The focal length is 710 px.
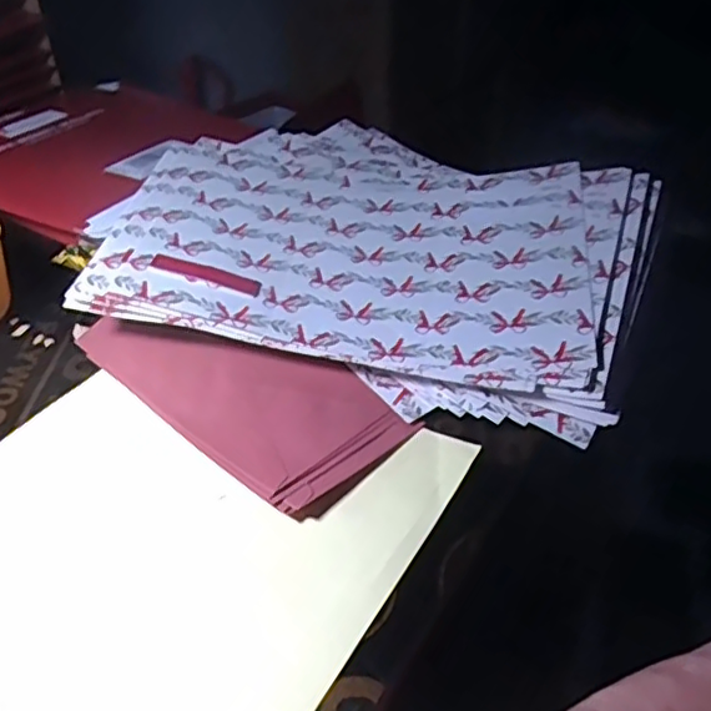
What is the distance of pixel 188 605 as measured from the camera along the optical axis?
1.000ft

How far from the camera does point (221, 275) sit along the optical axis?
0.41 meters

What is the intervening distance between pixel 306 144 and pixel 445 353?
0.768 ft

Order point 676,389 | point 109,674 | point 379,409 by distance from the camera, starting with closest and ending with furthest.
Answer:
point 109,674 < point 379,409 < point 676,389

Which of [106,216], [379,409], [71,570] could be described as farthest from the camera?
[106,216]

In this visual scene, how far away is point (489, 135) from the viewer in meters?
1.29

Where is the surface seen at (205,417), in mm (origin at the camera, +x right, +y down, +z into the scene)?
(-79, 32, 373)

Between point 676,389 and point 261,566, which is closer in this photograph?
point 261,566

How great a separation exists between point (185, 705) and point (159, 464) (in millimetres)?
121

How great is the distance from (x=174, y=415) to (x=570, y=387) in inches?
8.09

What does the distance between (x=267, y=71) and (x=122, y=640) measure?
110.1 cm

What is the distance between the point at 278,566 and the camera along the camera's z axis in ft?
1.03

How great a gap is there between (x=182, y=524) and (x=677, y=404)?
54.1 centimetres

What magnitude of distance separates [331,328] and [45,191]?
282 millimetres

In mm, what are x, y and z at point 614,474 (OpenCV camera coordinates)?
(268, 123, 740)

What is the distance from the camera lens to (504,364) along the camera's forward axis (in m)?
0.37

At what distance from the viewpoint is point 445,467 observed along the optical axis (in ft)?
1.17

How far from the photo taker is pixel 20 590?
0.31 metres

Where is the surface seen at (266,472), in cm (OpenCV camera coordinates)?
(-4.3, 5.6, 34.0)

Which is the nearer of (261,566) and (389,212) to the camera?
(261,566)

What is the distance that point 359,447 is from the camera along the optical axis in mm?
362

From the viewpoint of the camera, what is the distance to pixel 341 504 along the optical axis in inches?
13.30

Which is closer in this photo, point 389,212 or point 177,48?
point 389,212
